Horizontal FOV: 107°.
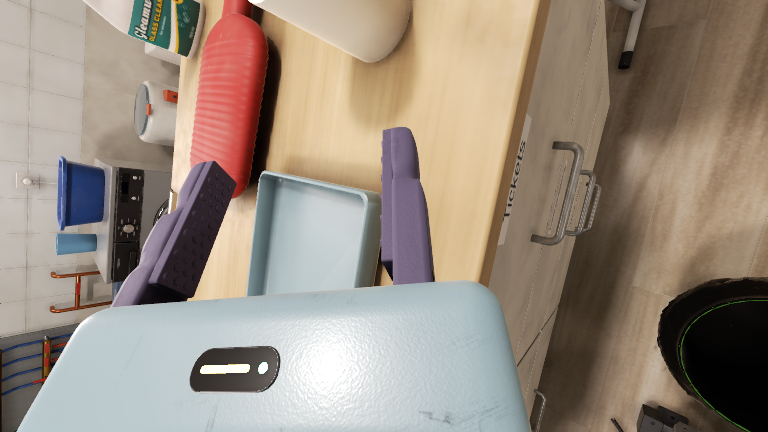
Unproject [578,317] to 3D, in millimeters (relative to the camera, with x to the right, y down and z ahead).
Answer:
(618, 322, 915)

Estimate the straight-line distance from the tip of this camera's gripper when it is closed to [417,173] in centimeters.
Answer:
2.4

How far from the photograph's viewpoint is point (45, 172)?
1.644 m

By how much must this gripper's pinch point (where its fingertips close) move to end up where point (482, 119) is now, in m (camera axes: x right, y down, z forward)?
(0.070, -0.041, 0.090)

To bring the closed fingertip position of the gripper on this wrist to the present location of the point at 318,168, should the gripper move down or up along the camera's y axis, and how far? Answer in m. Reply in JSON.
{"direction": "up", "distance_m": 0.025}

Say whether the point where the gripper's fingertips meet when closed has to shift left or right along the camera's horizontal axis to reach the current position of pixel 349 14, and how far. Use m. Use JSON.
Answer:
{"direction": "left", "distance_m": 0.025}

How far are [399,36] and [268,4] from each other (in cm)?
10.7

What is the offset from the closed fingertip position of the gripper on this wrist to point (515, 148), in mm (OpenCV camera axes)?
(95, -21, 93)

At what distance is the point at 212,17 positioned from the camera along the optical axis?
512 millimetres

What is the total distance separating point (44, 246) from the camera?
169.9 centimetres

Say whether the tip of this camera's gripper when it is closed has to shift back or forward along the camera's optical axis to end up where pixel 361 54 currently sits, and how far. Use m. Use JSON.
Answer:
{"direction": "forward", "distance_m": 0.137}

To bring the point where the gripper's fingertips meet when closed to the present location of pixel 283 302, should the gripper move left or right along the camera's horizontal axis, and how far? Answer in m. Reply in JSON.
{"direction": "left", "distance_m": 0.022}

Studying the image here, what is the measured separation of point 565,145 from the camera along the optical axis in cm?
35.0

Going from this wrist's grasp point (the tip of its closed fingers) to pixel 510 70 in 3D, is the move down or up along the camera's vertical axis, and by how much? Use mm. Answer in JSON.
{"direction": "up", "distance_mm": 70}

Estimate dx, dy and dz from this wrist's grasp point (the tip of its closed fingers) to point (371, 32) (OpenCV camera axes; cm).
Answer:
(-1.0, -11.7, 11.3)

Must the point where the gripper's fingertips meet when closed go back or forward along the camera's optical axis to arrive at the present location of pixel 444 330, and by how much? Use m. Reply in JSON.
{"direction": "back", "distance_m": 0.064}

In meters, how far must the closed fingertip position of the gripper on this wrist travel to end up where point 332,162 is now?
0.201

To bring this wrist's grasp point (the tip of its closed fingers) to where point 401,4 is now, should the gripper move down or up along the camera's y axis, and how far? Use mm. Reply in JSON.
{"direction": "up", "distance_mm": 143}

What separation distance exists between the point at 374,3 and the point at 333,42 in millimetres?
44

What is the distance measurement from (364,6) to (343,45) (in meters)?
0.037
